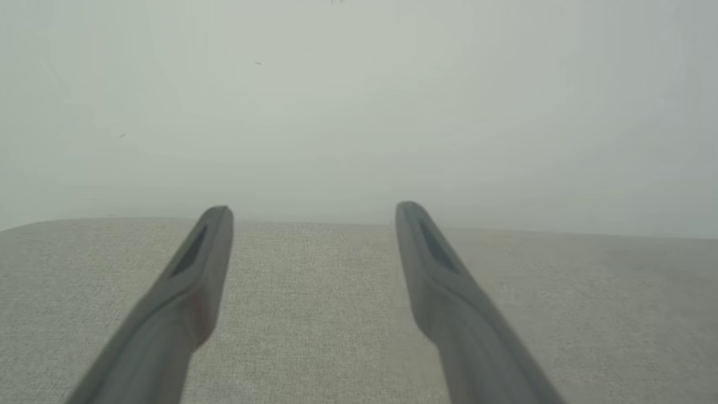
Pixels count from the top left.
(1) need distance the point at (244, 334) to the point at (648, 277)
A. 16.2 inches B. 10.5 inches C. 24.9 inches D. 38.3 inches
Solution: A. 16.2 inches
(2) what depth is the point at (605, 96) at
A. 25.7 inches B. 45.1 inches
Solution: A. 25.7 inches
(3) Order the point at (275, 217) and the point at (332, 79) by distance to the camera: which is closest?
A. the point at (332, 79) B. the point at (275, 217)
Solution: A. the point at (332, 79)
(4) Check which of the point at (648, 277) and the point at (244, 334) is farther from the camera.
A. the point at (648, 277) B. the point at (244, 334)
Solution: A. the point at (648, 277)
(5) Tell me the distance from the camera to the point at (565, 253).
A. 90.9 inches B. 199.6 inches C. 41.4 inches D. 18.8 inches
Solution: D. 18.8 inches
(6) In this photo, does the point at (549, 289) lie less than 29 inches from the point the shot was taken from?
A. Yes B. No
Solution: A. Yes
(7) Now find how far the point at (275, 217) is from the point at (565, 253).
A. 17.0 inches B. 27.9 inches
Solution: A. 17.0 inches
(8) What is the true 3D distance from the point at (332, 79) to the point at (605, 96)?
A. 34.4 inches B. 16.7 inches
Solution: B. 16.7 inches
